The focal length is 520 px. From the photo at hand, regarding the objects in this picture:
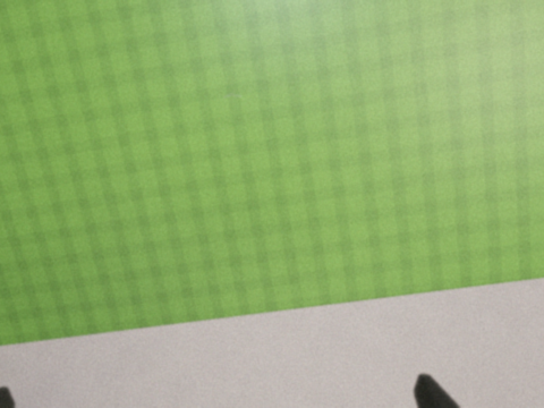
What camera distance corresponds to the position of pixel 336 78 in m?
0.202

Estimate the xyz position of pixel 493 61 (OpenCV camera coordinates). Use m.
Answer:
(0.082, -0.053, 0.200)

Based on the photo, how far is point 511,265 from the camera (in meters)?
0.223

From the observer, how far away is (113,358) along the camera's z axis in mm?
1299

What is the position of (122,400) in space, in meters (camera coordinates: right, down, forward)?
(-0.386, 0.509, 1.334)

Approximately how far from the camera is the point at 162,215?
21.9cm

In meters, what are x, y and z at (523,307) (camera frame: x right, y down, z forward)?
(0.575, 0.238, 1.238)

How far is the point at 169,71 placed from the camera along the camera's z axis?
20.2 centimetres

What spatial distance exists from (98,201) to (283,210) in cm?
7.9

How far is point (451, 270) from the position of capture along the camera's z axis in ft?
0.735

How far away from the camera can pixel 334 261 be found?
0.734 feet

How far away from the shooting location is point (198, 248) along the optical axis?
0.732 feet

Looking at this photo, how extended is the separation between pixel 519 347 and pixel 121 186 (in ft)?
4.199

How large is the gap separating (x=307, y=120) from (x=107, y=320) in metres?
0.126

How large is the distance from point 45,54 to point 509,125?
0.182 metres

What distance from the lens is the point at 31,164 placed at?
21.4cm

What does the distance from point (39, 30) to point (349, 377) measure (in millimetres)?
1240
